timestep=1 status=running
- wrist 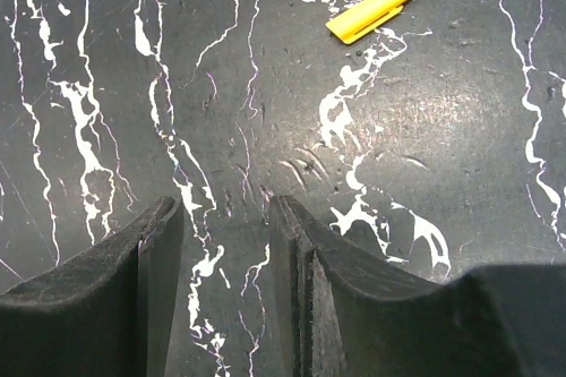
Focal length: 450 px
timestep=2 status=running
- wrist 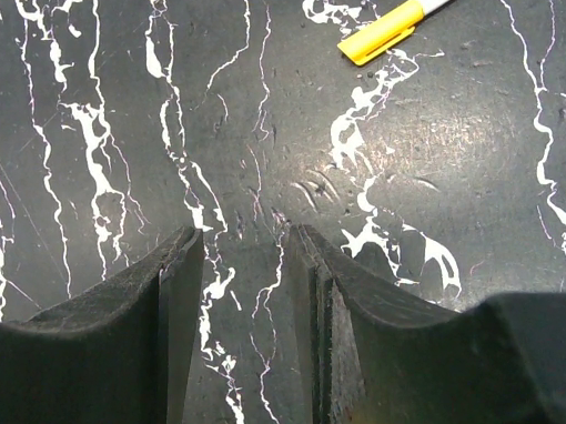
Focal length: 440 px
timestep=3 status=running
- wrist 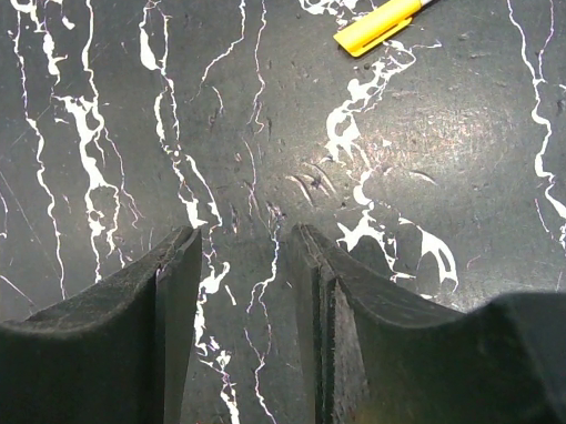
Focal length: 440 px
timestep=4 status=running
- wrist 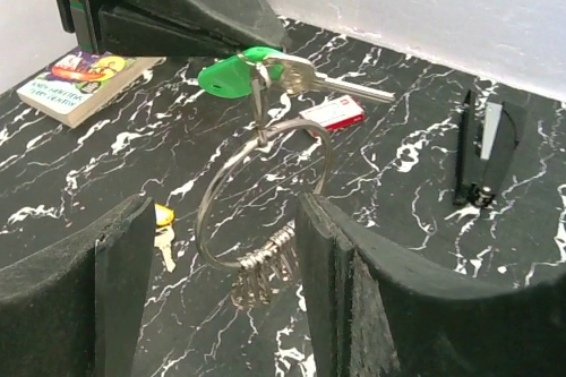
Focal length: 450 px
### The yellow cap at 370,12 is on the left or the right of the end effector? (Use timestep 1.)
Right

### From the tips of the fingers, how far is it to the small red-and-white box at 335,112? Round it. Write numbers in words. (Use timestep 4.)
Seventeen inches

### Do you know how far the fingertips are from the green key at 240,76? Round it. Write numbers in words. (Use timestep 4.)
Two inches

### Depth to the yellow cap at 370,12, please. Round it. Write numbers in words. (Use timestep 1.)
Nine inches

